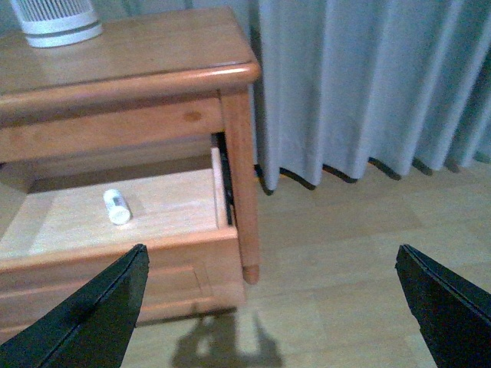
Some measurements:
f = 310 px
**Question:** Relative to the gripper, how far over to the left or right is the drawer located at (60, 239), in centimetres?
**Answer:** left 27.6

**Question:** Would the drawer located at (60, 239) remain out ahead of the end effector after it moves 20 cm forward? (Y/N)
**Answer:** Y

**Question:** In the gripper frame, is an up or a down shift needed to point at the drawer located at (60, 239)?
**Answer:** down

